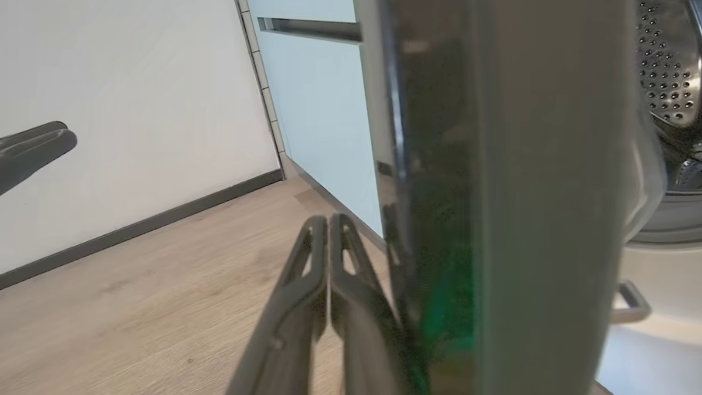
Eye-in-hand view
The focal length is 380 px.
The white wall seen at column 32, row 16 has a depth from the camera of 0.82 m.
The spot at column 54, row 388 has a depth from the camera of 0.65 m.
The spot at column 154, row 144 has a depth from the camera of 1.07 m.
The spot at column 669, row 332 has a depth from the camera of 0.30 m.
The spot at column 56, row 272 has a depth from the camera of 0.95 m.
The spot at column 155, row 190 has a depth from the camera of 1.13 m.
